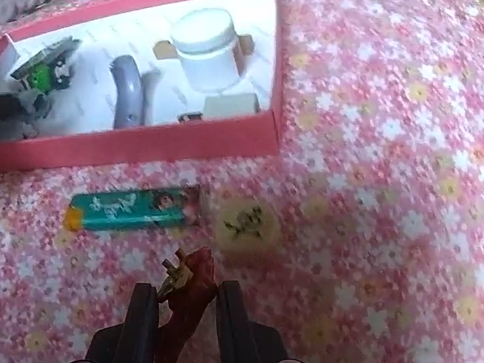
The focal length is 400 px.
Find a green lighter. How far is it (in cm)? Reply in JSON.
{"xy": [134, 208], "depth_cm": 21.0}
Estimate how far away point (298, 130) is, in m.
0.222
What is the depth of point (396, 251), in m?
0.163
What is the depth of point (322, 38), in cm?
26.1
